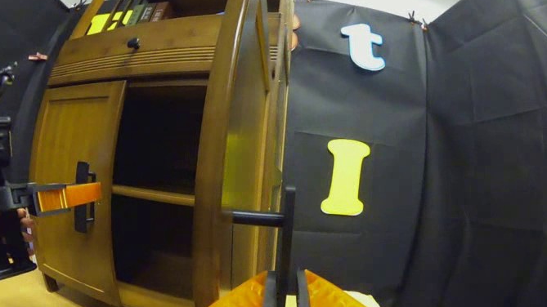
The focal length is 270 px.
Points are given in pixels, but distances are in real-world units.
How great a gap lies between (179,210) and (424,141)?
1.009 metres

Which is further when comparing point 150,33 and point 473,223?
point 473,223

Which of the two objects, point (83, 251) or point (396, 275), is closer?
point (83, 251)

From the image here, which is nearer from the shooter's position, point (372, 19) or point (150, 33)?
point (150, 33)

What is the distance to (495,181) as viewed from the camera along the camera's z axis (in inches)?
23.96

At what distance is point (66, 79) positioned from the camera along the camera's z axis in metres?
0.447

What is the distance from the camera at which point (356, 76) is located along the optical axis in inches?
40.04

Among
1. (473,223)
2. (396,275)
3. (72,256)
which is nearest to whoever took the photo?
(72,256)

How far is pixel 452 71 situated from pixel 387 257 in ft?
3.045

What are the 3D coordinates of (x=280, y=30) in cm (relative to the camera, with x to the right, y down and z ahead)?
(1.0, -25.5, 43.2)

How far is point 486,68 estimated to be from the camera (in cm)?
65.4

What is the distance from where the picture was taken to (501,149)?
23.41 inches

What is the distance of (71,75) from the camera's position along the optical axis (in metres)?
0.448

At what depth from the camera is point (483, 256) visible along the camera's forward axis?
0.581m

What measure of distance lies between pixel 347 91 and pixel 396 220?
64.2cm

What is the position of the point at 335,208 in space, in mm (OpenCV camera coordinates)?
(239, 243, 974)

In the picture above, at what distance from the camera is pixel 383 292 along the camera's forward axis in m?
0.930

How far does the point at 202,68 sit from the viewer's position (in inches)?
16.50

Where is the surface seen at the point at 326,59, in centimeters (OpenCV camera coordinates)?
(22.0, -44.9, 102.0)

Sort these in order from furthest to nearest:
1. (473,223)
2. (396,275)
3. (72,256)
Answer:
1. (396,275)
2. (473,223)
3. (72,256)

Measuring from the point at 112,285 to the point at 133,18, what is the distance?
3.062 feet

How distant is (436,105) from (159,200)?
109.7 cm

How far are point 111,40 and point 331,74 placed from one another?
0.824 metres
